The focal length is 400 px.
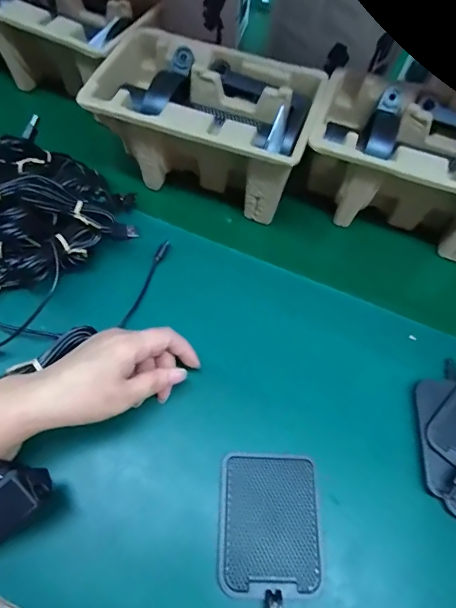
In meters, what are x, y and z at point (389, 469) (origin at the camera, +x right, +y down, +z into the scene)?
(0.145, 0.149, 0.362)

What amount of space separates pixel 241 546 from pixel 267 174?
0.326 meters

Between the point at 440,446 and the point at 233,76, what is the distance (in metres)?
0.425

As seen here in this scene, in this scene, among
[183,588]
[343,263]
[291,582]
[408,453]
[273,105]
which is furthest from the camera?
[343,263]

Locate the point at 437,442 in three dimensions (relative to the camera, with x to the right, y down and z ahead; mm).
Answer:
(178, 117, 341)

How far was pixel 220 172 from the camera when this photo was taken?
45.6 cm

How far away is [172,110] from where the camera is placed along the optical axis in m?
0.393

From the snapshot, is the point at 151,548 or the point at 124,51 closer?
the point at 151,548

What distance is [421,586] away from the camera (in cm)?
31.8

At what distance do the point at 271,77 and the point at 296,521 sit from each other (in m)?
0.438

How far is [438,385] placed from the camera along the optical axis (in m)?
0.369

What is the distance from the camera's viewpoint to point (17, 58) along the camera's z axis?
50.5cm

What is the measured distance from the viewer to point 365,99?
45.0 centimetres

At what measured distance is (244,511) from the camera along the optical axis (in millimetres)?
315

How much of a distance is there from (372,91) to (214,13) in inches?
10.95

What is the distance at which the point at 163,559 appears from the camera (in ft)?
1.090

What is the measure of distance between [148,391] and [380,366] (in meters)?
0.231

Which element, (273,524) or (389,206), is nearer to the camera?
(273,524)

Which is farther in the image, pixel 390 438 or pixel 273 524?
pixel 390 438

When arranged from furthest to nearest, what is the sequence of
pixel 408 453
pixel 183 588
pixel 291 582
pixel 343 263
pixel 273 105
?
pixel 343 263 → pixel 273 105 → pixel 408 453 → pixel 183 588 → pixel 291 582

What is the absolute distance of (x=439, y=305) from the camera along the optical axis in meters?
0.512

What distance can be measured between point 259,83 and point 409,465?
42.2 centimetres

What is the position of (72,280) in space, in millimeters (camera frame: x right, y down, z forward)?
(-160, -24, 414)
